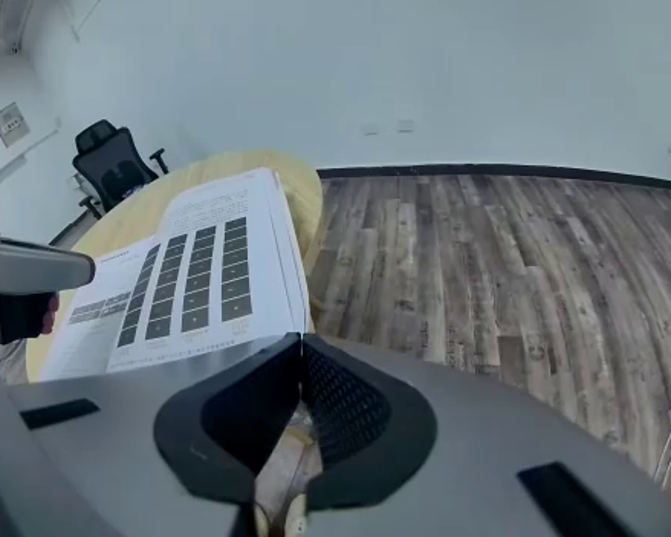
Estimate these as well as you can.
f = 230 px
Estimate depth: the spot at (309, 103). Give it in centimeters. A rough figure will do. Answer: 126
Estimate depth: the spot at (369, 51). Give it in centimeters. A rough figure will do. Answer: 96
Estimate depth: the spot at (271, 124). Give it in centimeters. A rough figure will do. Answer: 143
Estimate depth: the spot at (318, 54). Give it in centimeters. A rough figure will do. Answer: 100
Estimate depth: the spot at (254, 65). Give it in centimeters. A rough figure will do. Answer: 108
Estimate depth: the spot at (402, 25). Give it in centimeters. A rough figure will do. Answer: 81
